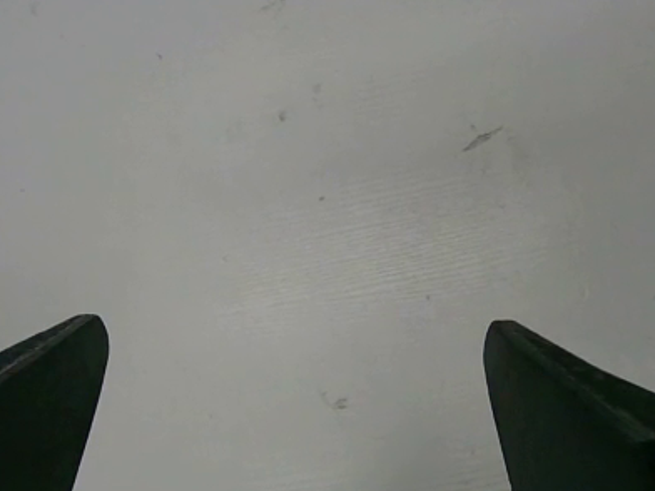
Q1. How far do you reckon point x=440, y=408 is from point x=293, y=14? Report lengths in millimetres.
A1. 280 millimetres.

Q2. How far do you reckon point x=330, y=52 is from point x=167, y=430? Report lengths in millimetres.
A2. 272 millimetres.

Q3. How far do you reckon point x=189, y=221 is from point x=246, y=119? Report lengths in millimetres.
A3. 79 millimetres.

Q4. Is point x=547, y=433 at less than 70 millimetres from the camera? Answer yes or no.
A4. No.

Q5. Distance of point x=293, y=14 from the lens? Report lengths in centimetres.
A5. 45.1 centimetres.

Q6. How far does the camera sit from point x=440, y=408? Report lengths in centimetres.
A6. 39.3 centimetres.

